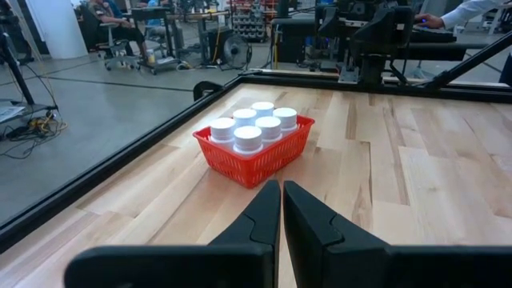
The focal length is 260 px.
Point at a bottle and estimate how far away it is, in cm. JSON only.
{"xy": [267, 123], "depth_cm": 35.5}
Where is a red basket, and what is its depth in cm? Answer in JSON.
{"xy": [248, 169], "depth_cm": 32.7}
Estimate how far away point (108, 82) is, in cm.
310.2
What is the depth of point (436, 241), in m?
0.283
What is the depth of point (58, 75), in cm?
337.1
